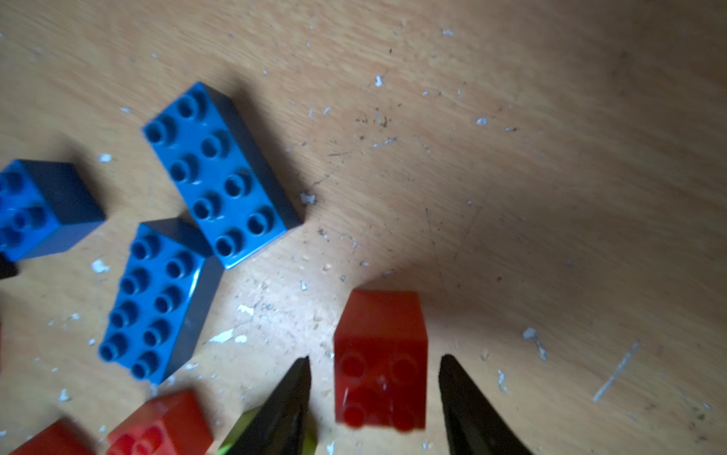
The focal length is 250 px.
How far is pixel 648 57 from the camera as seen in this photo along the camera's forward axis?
0.325ft

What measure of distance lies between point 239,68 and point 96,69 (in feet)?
0.230

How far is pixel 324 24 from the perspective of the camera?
0.354ft

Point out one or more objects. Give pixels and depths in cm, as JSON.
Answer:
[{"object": "red square brick", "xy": [379, 354], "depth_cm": 8.1}, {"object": "desk", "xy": [551, 157], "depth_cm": 10.6}]

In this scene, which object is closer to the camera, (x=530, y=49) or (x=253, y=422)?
(x=253, y=422)

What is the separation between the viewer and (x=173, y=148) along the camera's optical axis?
0.329 feet

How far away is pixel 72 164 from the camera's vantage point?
126 millimetres

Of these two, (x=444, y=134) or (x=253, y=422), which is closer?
(x=253, y=422)

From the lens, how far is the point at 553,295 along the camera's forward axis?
0.372 feet

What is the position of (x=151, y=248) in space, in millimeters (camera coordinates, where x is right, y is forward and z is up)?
(-88, 103, -8)

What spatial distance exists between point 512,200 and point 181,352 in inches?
6.53

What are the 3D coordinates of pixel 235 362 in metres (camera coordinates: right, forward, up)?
(-0.068, 0.132, -0.066)

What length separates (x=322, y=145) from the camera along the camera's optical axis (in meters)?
0.114

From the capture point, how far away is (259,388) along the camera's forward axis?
133mm

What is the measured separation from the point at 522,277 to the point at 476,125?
0.065m

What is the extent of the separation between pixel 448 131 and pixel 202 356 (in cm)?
16.0

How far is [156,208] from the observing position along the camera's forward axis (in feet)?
0.410

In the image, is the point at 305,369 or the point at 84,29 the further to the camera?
the point at 84,29
